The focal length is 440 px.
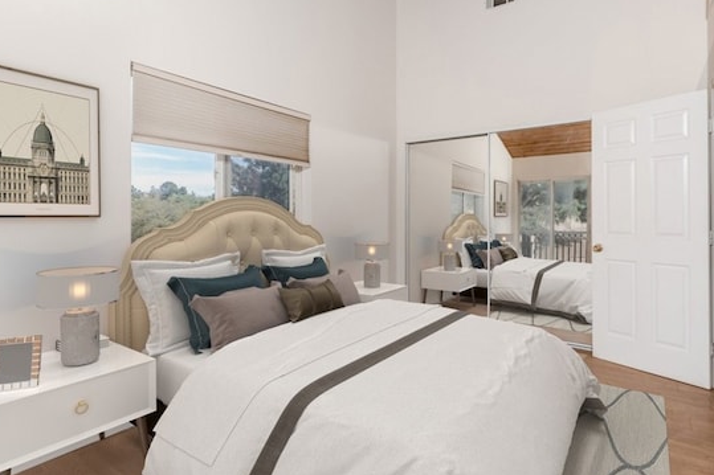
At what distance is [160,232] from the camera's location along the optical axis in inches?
104

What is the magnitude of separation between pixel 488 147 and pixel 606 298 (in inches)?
68.1

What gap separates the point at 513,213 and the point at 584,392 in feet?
7.07

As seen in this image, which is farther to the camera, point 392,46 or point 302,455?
point 392,46

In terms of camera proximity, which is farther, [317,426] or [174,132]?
[174,132]

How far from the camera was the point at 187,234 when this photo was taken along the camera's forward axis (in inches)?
109

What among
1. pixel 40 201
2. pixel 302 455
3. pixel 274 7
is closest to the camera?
pixel 302 455

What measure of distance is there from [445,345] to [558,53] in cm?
316

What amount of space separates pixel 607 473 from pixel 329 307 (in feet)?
5.37

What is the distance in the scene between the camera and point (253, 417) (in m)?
1.65

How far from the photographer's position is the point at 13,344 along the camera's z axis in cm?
177

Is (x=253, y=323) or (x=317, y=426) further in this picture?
(x=253, y=323)

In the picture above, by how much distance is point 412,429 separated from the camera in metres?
1.39

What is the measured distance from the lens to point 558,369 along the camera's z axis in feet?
7.21

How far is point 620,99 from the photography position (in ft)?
12.0

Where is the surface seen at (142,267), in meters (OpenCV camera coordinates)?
(-1.20, 0.17, 2.45)

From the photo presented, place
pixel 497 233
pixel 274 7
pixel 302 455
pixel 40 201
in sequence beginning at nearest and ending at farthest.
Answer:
pixel 302 455 → pixel 40 201 → pixel 274 7 → pixel 497 233

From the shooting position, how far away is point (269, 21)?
3454mm

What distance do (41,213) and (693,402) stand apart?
4023 millimetres

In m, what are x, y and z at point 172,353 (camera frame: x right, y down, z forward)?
(-0.99, 0.62, 2.38)

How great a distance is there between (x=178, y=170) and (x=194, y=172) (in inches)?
4.8

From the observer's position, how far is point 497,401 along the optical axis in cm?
162

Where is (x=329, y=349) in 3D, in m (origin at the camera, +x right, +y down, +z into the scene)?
(-0.13, 0.52, 2.06)
